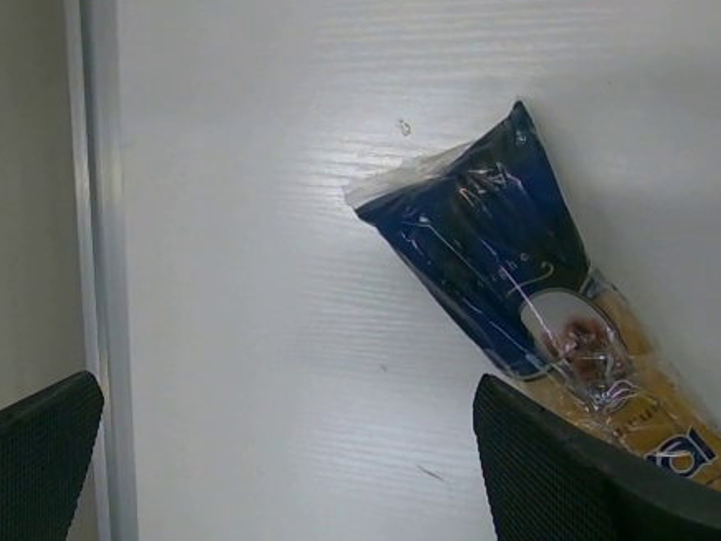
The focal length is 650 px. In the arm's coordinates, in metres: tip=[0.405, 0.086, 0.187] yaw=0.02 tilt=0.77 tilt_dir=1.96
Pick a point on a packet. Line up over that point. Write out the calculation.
Packet: at (477, 215)
Spot straight below the gripper: (419, 289)
Gap right in the image ≈ 0.029 m
Gap up in the image ≈ 0.035 m
Image right, in the arm's axes = (cos(yaw), sin(yaw)) = (cos(0.02), sin(0.02)) = (1.000, 0.020)
Image up, in the arm's axes = (-sin(yaw), cos(yaw)) = (-0.020, 1.000)
Move = gap right × image right + gap up × image up = 0.029 × (1.000, 0.020) + 0.035 × (-0.020, 1.000) = (0.028, 0.036) m
Target = tip + move = (0.405, 0.086) + (0.028, 0.036) = (0.433, 0.122) m
Distance to move = √(0.028² + 0.036²) = 0.046 m
Lined up to begin with (within 0.02 m)? 0.046 ≥ 0.02, so no
